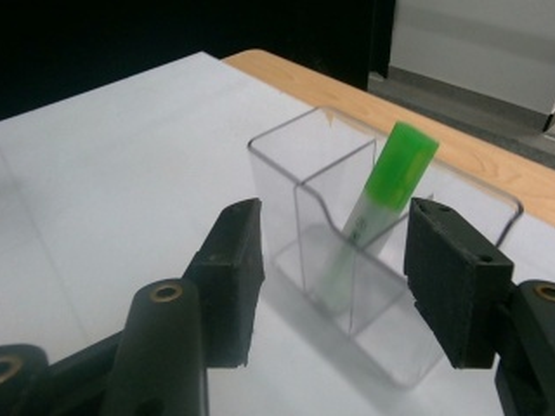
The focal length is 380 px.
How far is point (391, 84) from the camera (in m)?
1.888
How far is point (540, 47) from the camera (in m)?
1.368
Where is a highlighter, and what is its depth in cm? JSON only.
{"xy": [410, 148], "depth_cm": 18.7}
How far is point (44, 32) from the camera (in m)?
0.826
